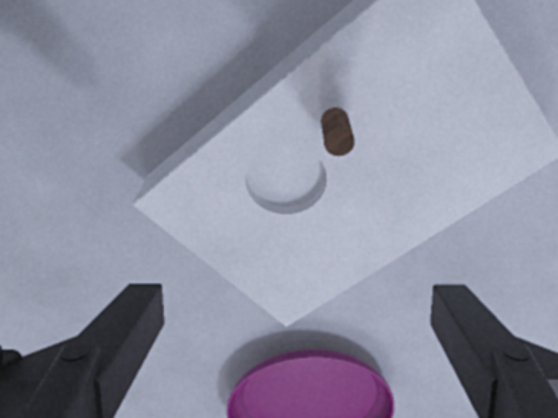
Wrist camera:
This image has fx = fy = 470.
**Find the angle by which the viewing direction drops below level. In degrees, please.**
56°

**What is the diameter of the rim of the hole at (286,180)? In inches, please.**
1.2 in

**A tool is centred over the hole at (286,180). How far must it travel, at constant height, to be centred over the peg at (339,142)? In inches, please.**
1.1 in

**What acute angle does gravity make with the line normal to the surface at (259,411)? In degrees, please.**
1°

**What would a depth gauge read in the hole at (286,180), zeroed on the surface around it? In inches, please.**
0.2 in

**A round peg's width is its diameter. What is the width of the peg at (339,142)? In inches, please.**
0.4 in

